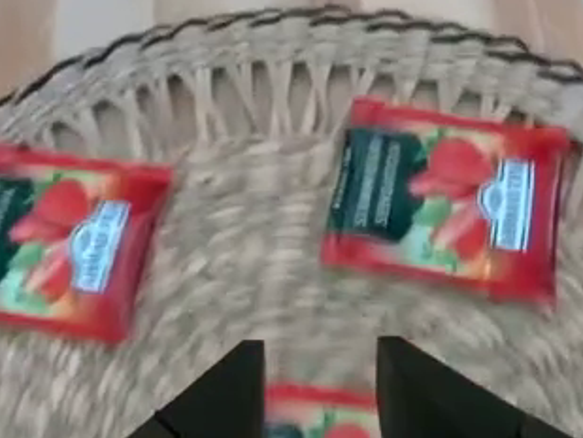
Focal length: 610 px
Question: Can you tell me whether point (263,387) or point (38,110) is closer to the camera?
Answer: point (263,387)

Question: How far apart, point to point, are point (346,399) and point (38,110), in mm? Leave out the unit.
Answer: 164

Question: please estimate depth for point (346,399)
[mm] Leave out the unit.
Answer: 191

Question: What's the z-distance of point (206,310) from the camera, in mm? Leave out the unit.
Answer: 206

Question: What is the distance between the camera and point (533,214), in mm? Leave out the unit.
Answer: 209

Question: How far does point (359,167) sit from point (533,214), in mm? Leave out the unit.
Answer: 60

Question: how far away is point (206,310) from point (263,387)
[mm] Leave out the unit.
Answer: 120

